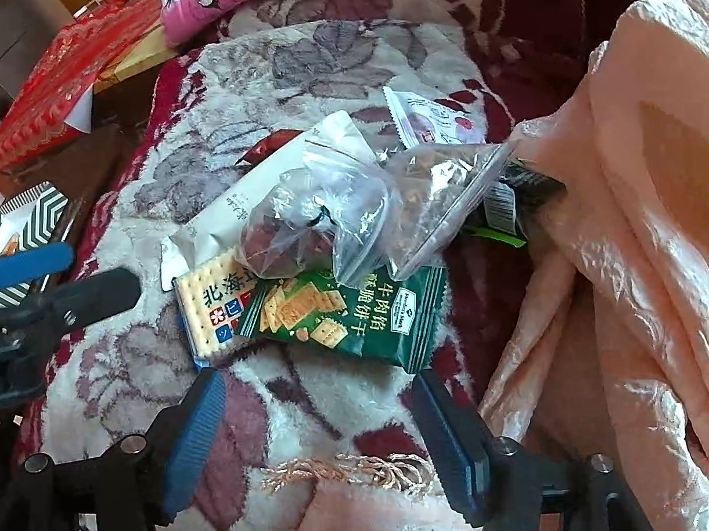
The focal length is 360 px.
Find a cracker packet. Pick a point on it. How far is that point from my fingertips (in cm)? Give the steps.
Where the fingertips would meet: pixel (319, 379), depth ≈ 12.9 cm
Cracker packet: pixel (388, 318), depth ≈ 15.8 cm
Forward = object depth - fingertip depth = 15.8 - 12.9 = 2.9 cm
Right of the fingertips ≈ 3.1 cm
Down from the fingertips ≈ -2.0 cm
Total distance = sqrt(forward^2 + right^2 + down^2) = sqrt(2.9^2 + 3.1^2 + (-2.0)^2) = 4.7 cm
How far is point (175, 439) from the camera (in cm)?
7.8
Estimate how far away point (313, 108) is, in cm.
28.4
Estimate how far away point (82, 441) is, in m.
0.205
